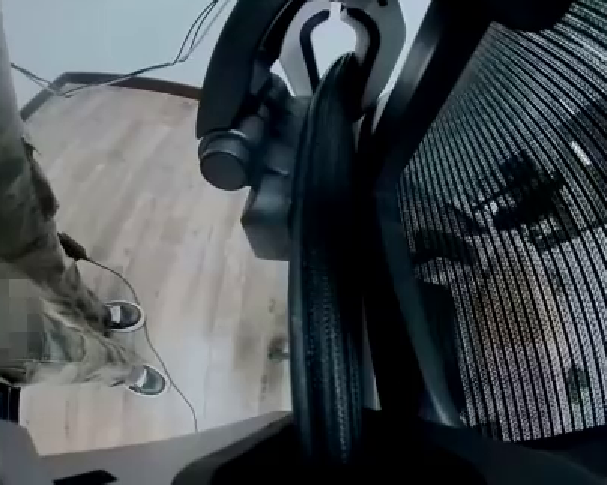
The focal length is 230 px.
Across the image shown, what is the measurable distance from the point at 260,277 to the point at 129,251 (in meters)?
0.580

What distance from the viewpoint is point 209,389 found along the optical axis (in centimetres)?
70.1

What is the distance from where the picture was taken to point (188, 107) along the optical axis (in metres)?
1.458

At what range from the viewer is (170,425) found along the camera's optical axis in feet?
1.919

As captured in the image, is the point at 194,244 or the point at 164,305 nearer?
the point at 164,305

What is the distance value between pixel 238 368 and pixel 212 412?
0.628 feet

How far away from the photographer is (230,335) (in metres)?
0.835

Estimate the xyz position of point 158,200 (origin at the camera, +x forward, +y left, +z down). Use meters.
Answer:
(1.035, 0.690, -0.224)

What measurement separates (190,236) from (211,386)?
2.107 ft

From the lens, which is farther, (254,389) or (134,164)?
(134,164)

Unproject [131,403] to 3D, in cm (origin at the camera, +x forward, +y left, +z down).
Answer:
(58.1, 63.6, 52.2)

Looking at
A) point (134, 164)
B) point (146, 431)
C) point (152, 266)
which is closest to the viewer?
point (146, 431)

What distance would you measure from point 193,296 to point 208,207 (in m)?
0.448

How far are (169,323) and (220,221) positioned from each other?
1.696 ft

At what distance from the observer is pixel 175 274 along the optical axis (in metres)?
0.888

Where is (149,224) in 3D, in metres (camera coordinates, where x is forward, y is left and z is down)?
(0.959, 0.691, -0.106)

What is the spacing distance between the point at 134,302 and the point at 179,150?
870 mm

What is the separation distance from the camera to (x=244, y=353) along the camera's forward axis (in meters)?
0.813

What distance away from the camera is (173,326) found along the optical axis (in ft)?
2.561

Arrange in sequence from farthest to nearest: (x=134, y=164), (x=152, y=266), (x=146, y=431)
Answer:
(x=134, y=164) > (x=152, y=266) > (x=146, y=431)

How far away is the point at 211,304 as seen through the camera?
875mm

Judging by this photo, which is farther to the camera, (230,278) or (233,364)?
(230,278)

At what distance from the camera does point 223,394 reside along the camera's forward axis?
0.708 metres
